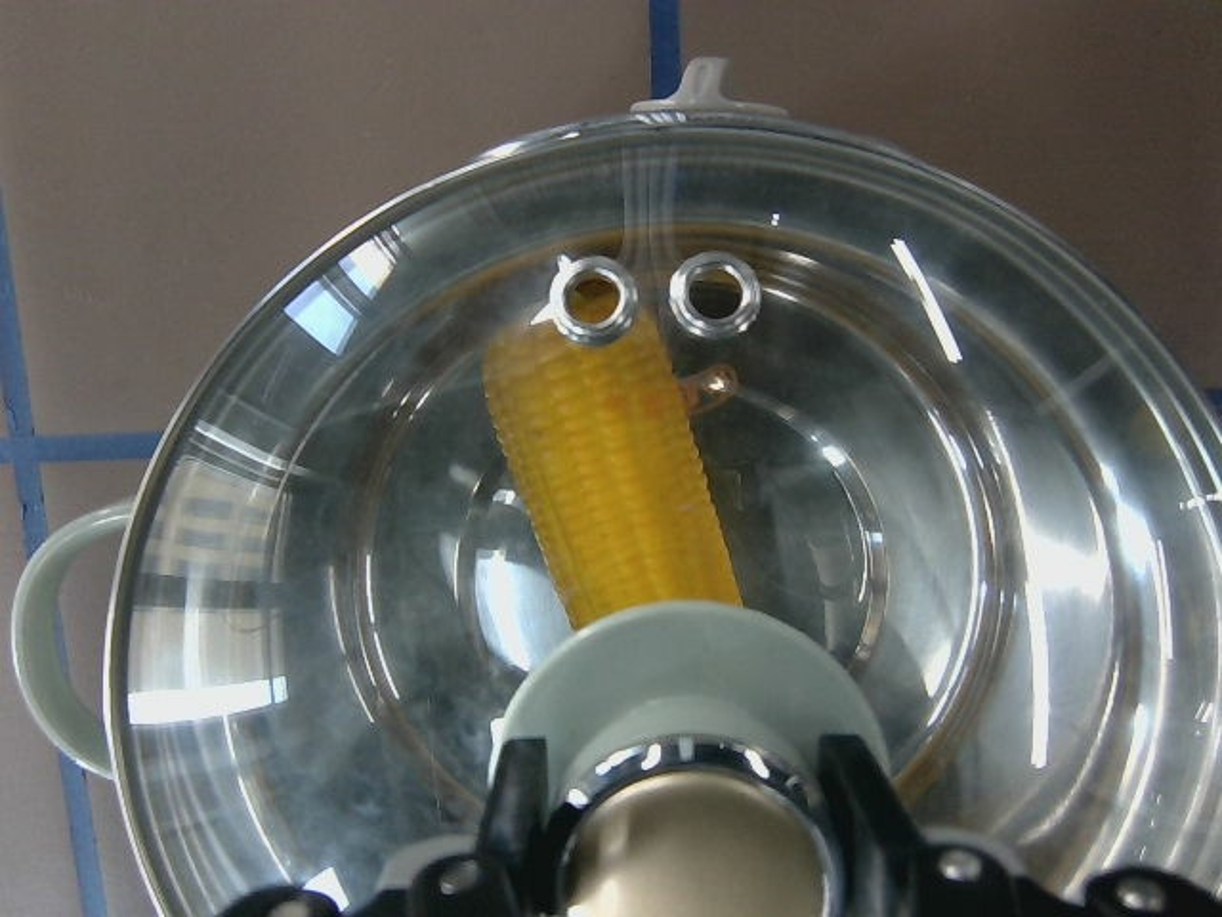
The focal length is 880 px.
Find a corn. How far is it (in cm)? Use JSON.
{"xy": [611, 478], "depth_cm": 21.8}
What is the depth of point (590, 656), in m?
0.149
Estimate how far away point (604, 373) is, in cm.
21.4
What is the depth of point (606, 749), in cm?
13.5
